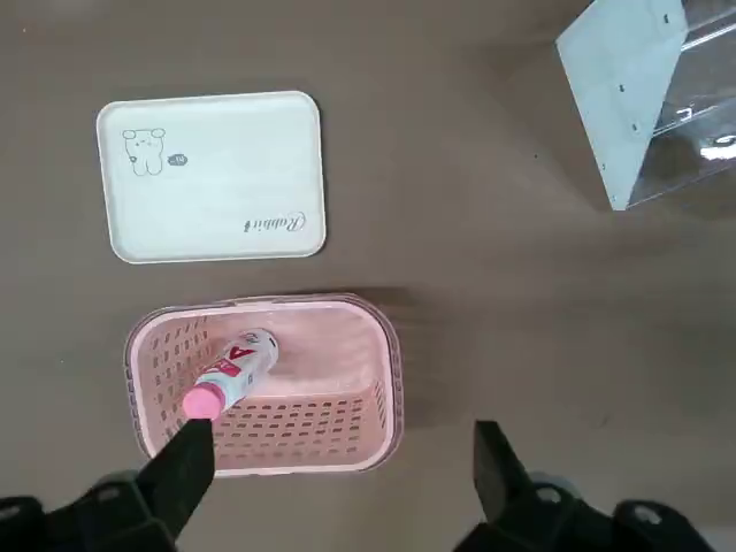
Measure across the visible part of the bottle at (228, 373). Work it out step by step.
Physical span ≈ 5.3 cm
Opposite edges: (215, 361), (249, 392)
Span in pixels = √((249 − 215)² + (392 − 361)²) = 46 px
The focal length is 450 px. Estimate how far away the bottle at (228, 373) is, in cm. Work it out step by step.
Depth = focal length × physical span / span in pixels = 450 × 5.3 / 46 = 51.8 cm
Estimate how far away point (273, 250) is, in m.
0.628
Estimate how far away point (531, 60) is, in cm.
58.0
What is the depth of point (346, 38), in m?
0.585
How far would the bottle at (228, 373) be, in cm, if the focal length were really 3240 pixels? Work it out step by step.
Depth = focal length × physical span / span in pixels = 3240 × 5.3 / 46 = 373.3 cm
